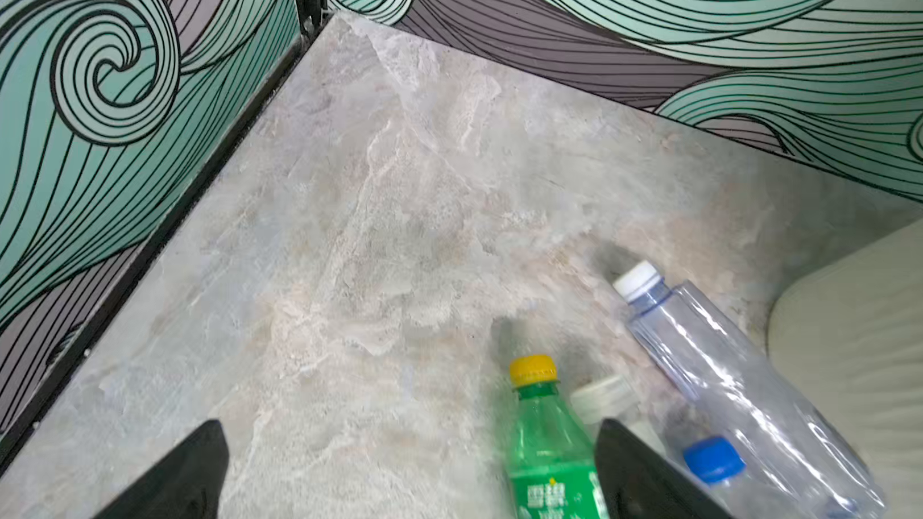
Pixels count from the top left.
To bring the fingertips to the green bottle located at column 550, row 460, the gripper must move eight centimetres to the right, thirteen centimetres down and eight centimetres forward.
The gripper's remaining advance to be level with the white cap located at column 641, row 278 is eighteen centimetres.
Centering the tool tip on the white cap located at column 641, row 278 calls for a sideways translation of eighteen centimetres to the right.
